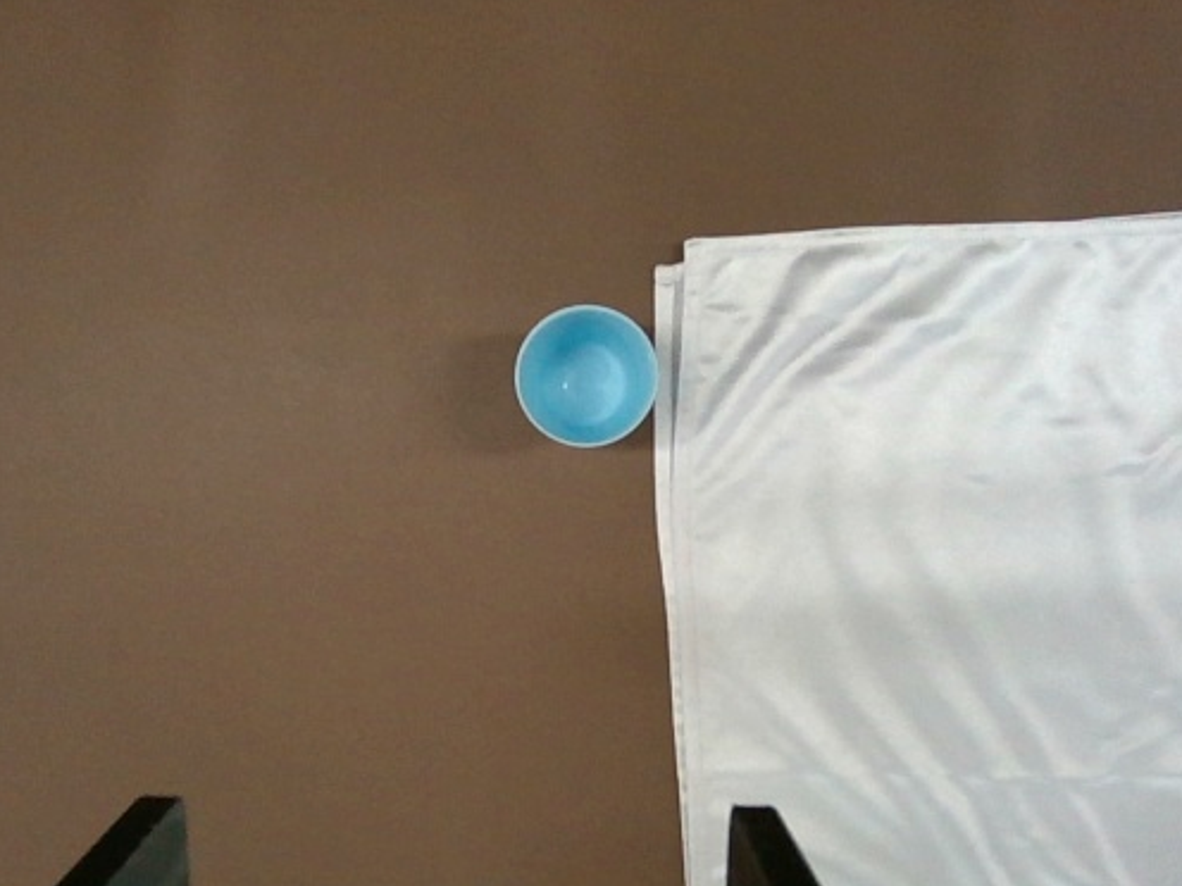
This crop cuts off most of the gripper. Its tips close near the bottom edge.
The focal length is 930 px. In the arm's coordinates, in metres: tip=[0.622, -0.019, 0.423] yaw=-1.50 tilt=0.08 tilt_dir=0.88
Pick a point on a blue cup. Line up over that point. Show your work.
Blue cup: at (587, 367)
Spot straight below the gripper: (541, 573)
Offset right in the image ≈ 0.031 m
Offset up in the image ≈ 0.128 m
Image right, in the arm's axes = (cos(yaw), sin(yaw)) = (cos(-1.50), sin(-1.50)) = (0.071, -0.997)
Image up, in the arm's axes = (-sin(yaw), cos(yaw)) = (0.997, 0.071)
Move = offset right × image right + offset up × image up = 0.031 × (0.071, -0.997) + 0.128 × (0.997, 0.071) = (0.130, -0.022) m
New position = tip + move = (0.622, -0.019) + (0.130, -0.022) = (0.752, -0.041) m
Length of the move = √(0.130² + (-0.022)²) = 0.132 m
Lined up to begin with (within 0.02 m)? 0.132 ≥ 0.02, so no
